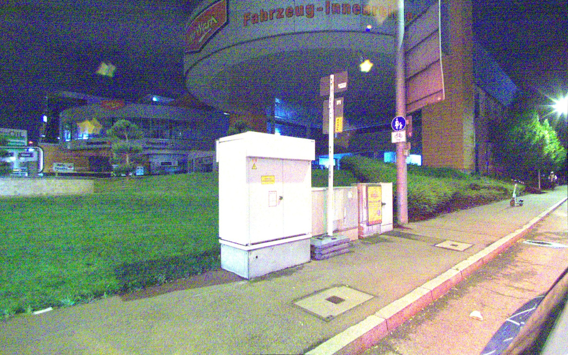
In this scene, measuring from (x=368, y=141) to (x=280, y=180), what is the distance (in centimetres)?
4434

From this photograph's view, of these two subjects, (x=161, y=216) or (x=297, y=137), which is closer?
(x=297, y=137)

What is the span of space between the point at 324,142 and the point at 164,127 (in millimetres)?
32350

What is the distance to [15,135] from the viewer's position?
4941cm

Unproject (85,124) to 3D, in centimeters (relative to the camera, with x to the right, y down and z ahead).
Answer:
(-3939, -971, 5927)

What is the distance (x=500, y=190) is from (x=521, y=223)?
12214mm

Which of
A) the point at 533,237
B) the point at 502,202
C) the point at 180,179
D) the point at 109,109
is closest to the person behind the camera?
the point at 533,237

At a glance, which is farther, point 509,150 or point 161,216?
point 509,150

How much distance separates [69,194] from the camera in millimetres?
6406

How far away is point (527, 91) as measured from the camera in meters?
29.5

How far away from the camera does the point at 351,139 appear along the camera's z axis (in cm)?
4850

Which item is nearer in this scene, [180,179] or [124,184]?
[124,184]

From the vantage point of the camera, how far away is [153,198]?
7.51 meters

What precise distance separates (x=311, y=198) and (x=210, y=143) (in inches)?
1979

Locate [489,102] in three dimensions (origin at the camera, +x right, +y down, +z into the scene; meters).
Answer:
(29.31, -9.64, 41.06)

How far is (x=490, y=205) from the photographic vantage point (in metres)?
13.6

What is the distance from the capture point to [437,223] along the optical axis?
823 centimetres

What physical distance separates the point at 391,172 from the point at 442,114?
16738 millimetres

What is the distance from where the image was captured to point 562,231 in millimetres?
7797

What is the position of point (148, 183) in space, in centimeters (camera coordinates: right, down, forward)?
(-489, 35, 1085)

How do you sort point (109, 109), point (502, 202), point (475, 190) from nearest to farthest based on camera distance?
point (502, 202) < point (475, 190) < point (109, 109)

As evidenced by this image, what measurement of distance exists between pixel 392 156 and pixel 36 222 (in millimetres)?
67088

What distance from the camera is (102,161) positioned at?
5799 centimetres
